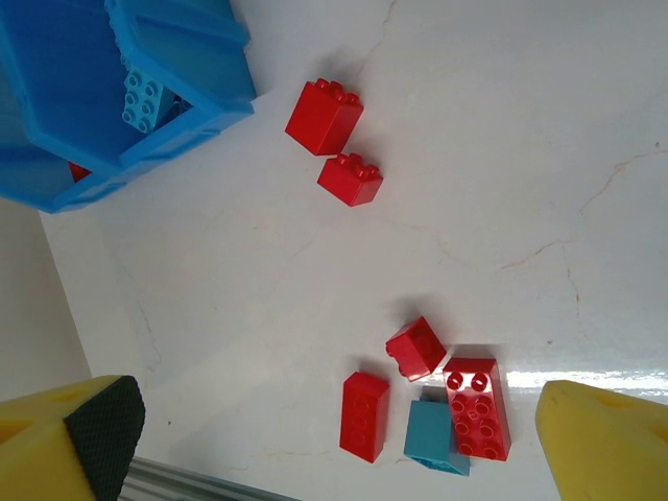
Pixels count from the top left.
The small teal-blue plastic lego brick at (149, 99) would vanish from the frame earliest under a pan in which direction, right or left?
right
Mirror the photo across its vertical centre line. From the small teal-blue plastic lego brick at (149, 99), which way is the long red plastic brick at (365, 406) now, left or right?
left
